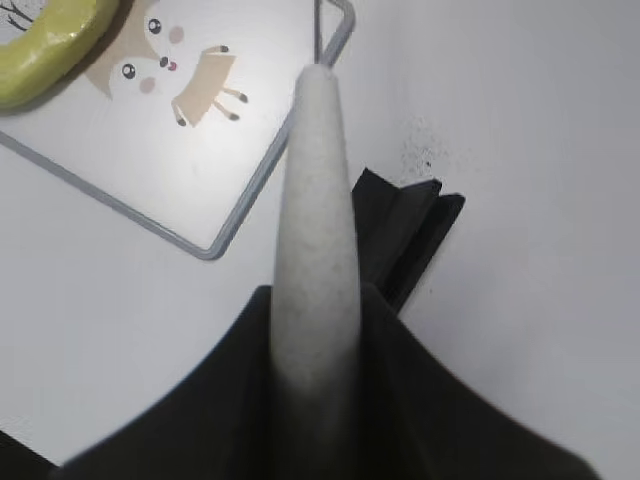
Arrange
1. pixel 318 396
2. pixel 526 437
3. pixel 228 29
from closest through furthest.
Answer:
pixel 526 437
pixel 318 396
pixel 228 29

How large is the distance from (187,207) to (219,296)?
72mm

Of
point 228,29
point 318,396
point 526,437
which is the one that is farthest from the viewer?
point 228,29

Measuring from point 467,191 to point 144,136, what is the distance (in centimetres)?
24.7

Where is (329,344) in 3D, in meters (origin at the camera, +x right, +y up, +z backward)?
(0.001, -0.022, -0.088)

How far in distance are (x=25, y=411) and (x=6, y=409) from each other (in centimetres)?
1.5

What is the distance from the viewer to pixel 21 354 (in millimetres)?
375

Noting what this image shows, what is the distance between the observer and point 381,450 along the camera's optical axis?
0.078 m

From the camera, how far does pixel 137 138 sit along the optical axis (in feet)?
1.208

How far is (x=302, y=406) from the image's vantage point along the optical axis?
8.5 cm

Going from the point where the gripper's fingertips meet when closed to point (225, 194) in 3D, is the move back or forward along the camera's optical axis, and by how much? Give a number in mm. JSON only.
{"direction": "forward", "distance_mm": 248}

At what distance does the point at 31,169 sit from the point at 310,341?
36.2cm

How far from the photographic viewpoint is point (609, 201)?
0.376m

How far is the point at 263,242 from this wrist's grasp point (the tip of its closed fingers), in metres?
0.260

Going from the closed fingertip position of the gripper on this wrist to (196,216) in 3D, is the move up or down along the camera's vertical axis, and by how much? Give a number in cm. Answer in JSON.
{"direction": "up", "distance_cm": 2.9}

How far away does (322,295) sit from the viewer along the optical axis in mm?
90

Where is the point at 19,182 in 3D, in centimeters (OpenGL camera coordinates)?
(-22.7, 2.9, -37.2)

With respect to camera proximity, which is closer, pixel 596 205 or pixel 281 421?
pixel 281 421

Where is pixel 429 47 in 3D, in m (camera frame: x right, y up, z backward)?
(0.081, 0.132, -0.373)

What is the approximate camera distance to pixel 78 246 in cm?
37.4

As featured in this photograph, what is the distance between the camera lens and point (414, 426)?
0.065 metres

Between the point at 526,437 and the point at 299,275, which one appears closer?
the point at 526,437

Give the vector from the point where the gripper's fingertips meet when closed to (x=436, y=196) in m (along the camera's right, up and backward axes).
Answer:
(0.062, 0.039, -0.138)

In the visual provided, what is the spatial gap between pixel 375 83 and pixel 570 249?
0.641 ft

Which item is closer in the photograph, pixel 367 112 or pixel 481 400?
pixel 481 400

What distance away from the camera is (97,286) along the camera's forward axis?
0.374 metres

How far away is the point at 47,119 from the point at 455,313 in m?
0.340
